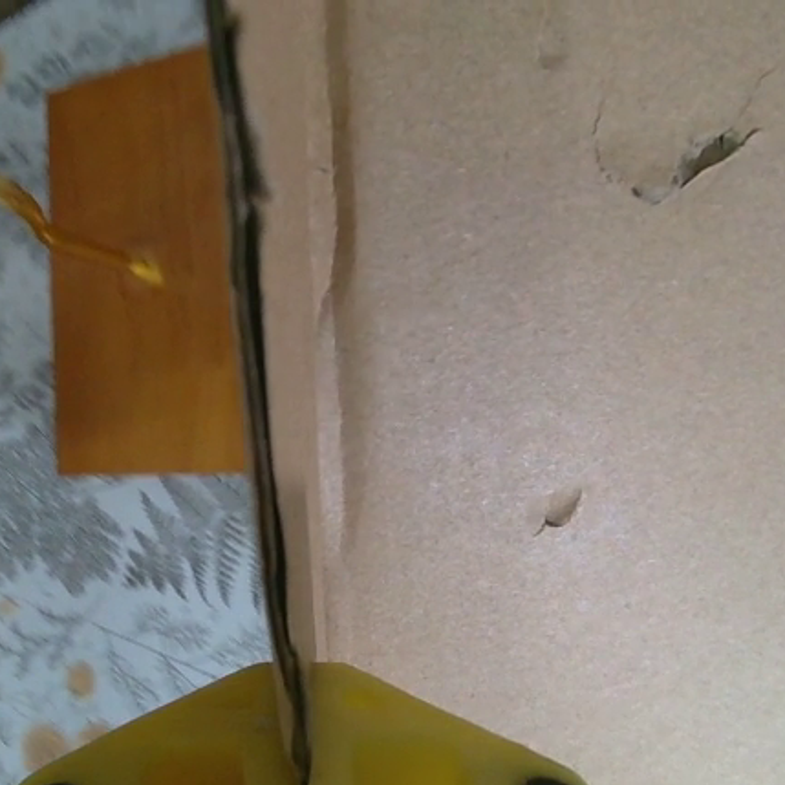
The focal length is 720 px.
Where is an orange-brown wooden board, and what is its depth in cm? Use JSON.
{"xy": [147, 376], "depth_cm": 36.1}
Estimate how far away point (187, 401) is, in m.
0.352
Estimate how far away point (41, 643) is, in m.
0.417
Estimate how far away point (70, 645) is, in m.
0.408
